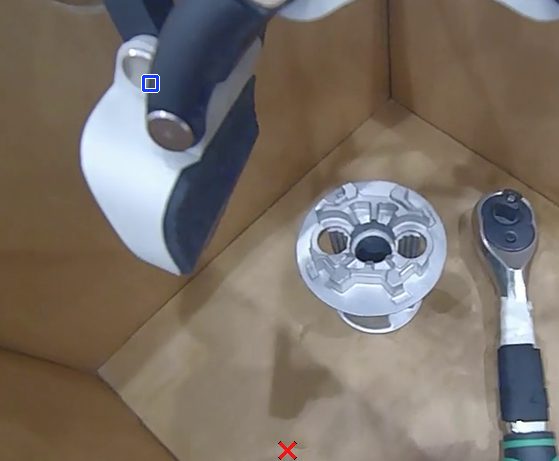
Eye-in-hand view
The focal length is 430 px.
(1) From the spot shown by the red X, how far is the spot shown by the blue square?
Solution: I get 16.1 cm.
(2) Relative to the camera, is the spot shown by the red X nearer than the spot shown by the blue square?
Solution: No.
